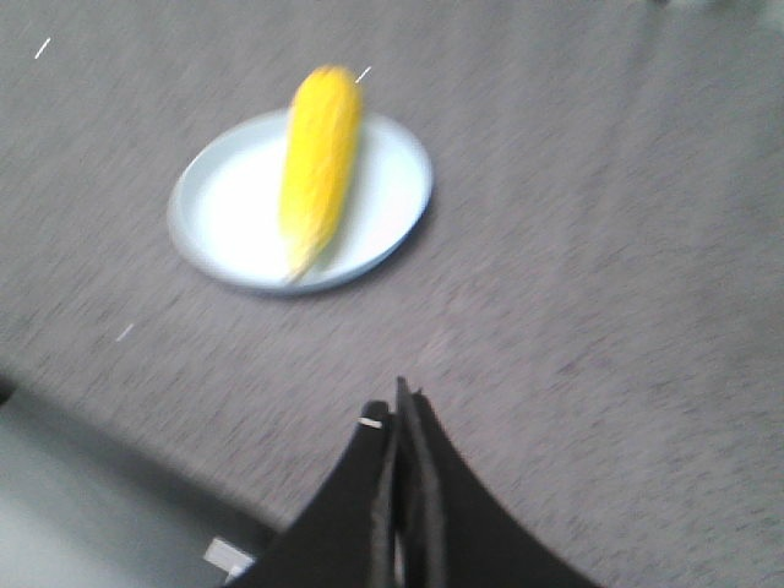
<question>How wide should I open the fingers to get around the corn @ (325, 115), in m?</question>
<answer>0.047</answer>
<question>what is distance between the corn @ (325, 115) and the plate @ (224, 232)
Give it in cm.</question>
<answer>10.9</answer>
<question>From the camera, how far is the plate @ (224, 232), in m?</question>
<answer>0.429</answer>
